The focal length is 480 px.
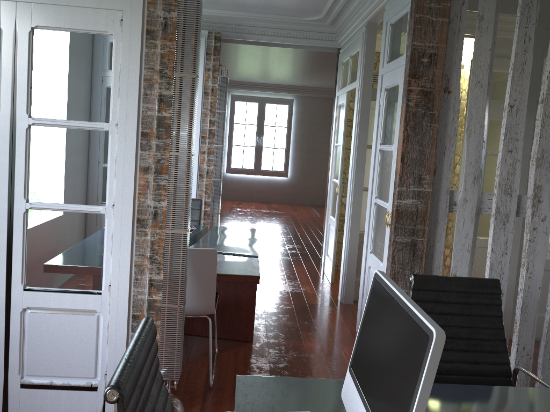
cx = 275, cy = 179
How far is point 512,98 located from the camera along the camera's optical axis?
2.45 metres

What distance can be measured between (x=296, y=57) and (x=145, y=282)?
614cm

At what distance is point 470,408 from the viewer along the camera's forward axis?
1606mm

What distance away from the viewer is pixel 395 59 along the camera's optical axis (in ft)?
11.8

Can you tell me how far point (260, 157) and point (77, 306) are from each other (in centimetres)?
963

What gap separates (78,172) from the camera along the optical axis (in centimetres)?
245

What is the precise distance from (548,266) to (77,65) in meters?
4.02

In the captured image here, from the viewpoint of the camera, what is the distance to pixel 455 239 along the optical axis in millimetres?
2502

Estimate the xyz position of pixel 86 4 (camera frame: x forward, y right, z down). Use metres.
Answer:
(2.36, -0.94, -0.87)

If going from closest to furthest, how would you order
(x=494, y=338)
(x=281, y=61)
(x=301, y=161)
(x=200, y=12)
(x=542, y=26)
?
(x=494, y=338)
(x=200, y=12)
(x=542, y=26)
(x=281, y=61)
(x=301, y=161)

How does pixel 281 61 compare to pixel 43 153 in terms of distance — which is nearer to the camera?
pixel 43 153

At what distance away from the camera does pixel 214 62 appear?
215 inches

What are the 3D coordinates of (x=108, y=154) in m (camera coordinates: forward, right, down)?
(2.45, -0.86, -0.13)

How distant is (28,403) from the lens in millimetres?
2523

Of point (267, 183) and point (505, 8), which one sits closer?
point (505, 8)

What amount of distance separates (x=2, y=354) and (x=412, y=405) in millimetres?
2315

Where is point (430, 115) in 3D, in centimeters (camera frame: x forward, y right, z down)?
(240, 78, -32)

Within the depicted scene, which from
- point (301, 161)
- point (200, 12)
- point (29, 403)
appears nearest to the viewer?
point (200, 12)

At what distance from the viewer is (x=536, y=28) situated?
12.7ft

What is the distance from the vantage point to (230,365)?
10.9 ft

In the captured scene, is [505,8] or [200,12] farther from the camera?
[505,8]

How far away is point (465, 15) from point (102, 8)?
182 cm

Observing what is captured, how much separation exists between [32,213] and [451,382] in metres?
2.19
